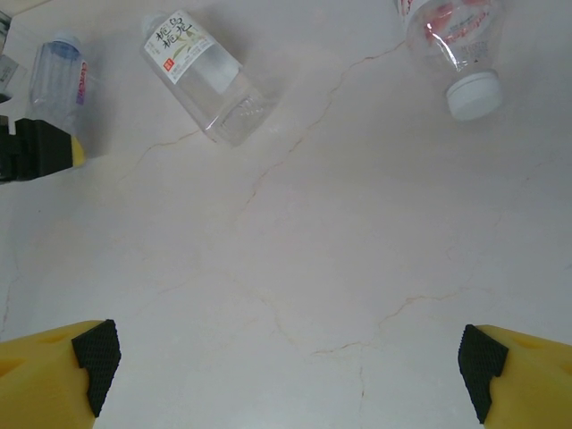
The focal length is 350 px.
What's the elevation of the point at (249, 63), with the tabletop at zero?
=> It's 0.0 centimeters up.
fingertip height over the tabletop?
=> I'd estimate 18.5 centimeters.
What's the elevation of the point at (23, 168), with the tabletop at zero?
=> Its height is 8.6 centimeters.
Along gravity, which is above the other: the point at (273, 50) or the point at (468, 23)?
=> The point at (468, 23) is higher.
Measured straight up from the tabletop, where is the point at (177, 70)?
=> Its height is 5.1 centimeters.
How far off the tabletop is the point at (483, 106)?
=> It's 3.6 centimeters up.
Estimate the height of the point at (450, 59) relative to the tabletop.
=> Its height is 4.2 centimeters.
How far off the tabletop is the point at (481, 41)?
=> Its height is 4.6 centimeters.
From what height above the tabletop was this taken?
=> The camera is at 27.6 centimeters.
